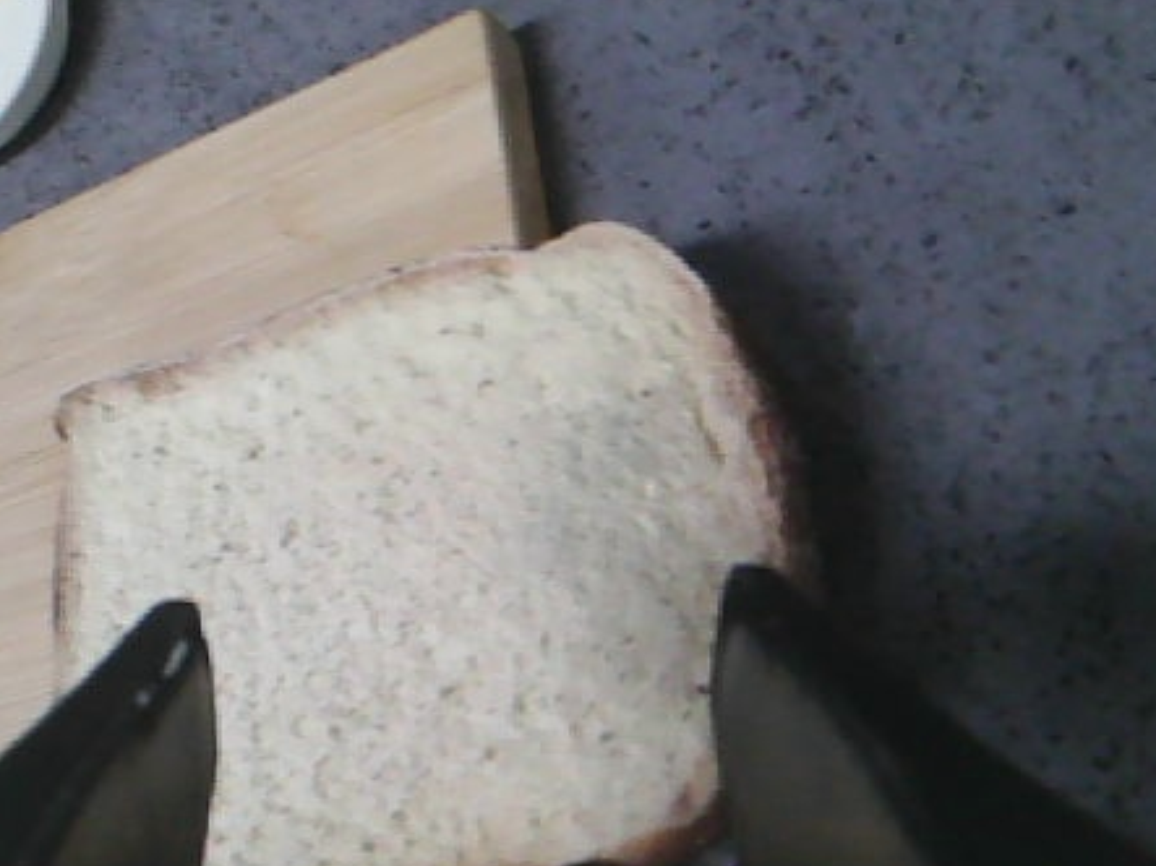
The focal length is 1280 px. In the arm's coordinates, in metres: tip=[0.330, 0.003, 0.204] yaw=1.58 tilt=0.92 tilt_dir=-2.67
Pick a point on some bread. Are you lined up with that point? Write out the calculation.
Bread: pixel (452, 502)
Where the gripper would land if it went straight down: (821, 778)
Error right in the picture: about -0.044 m
Error up in the picture: about 0.041 m
Picture right, in the arm's axes = (cos(yaw), sin(yaw)) = (cos(1.58), sin(1.58)) = (-0.009, 1.000)
Picture up, in the arm's axes = (-sin(yaw), cos(yaw)) = (-1.000, -0.009)
Move = error right * picture right + error up * picture up = -0.044 * (-0.009, 1.000) + 0.041 * (-1.000, -0.009) = (-0.041, -0.044) m
Goal = tip + move = (0.330, 0.003) + (-0.041, -0.044) = (0.289, -0.041) m
Distance to move = sqrt((-0.041)^2 + (-0.044)^2) = 0.060 m
Lined up (within 0.02 m)? 0.060 >= 0.02, so no
